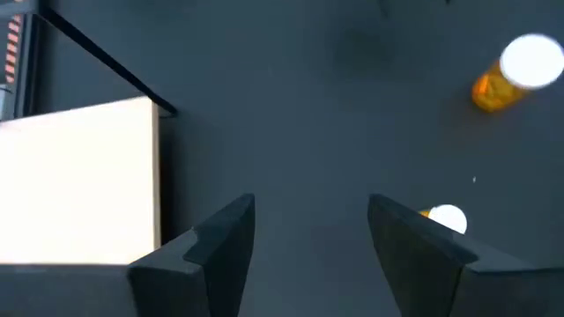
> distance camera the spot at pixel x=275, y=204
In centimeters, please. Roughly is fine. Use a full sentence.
The spot at pixel x=275, y=204 is at a depth of 31 centimeters.
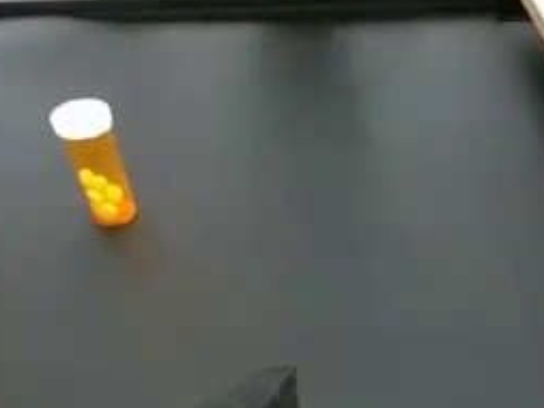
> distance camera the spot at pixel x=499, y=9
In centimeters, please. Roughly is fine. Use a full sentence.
The spot at pixel x=499, y=9 is at a depth of 56 centimeters.
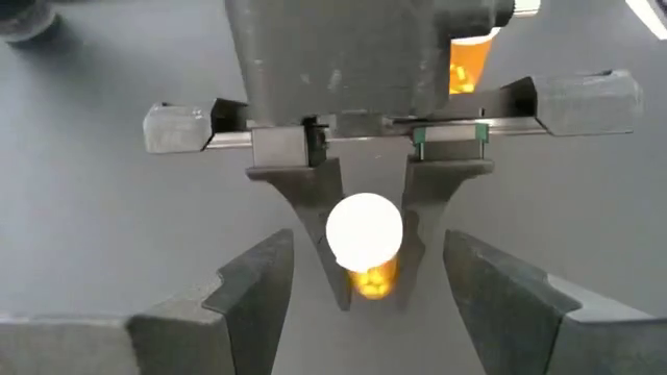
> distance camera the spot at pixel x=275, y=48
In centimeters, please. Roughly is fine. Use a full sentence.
The spot at pixel x=275, y=48 is at a depth of 7 centimeters.
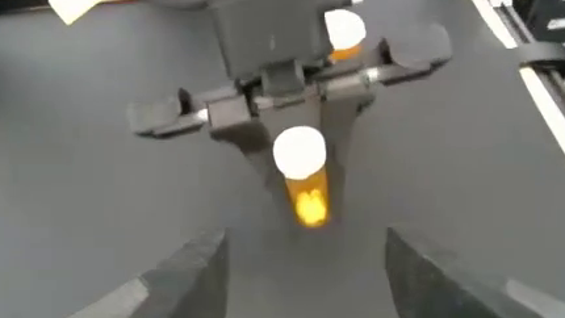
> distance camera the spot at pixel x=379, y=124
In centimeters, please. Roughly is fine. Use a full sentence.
The spot at pixel x=379, y=124 is at a depth of 37 centimeters.
